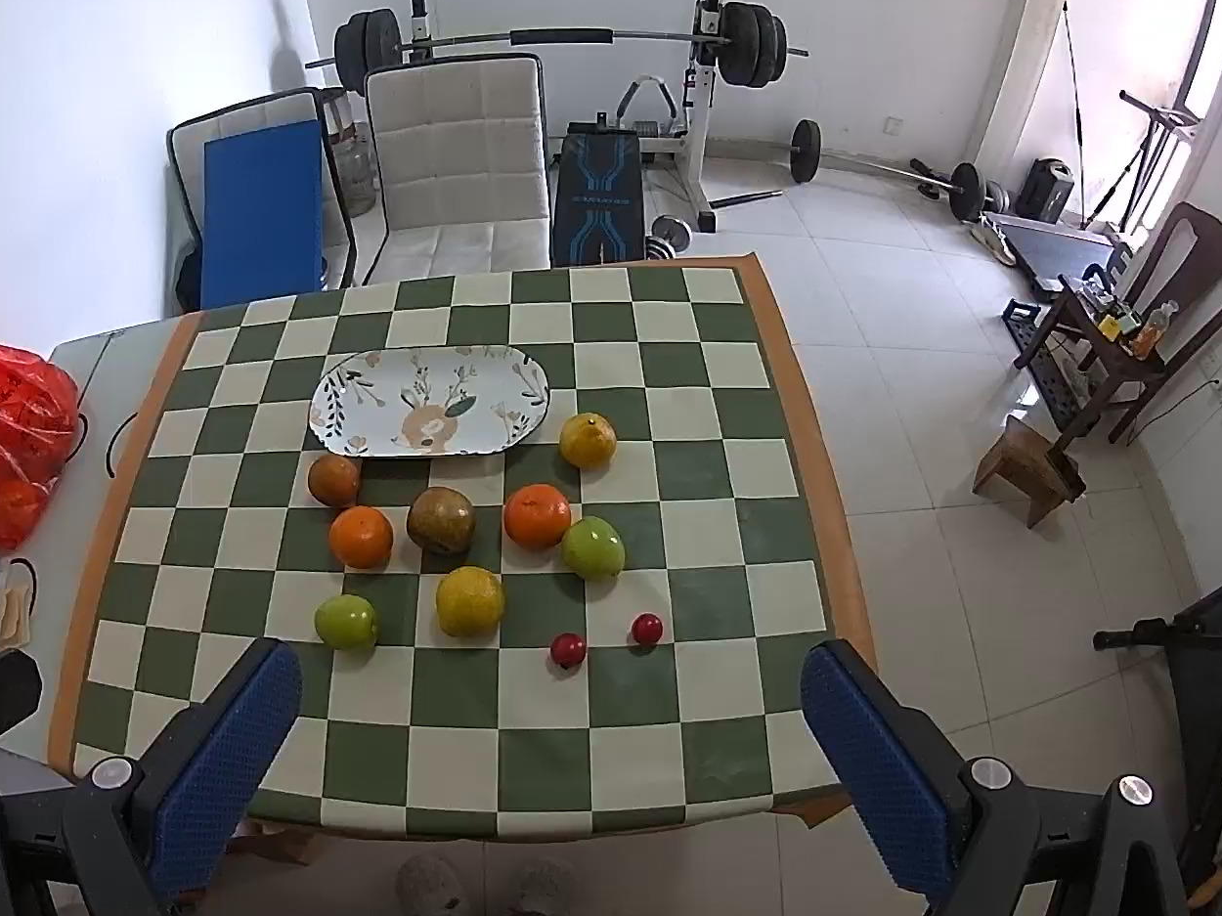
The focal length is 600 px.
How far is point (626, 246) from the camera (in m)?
1.743
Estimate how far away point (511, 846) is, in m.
1.020
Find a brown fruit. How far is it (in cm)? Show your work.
Location: (443, 518)
Edges: (434, 553), (448, 488)
Size in pixels = √((448 - 434)² + (553 - 488)²) = 66 px
Real size ≈ 6.3 cm
Depth = focal length × real size / size in pixels = 600 × 6.3 / 66 = 57.3 cm
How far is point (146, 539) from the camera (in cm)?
59.7
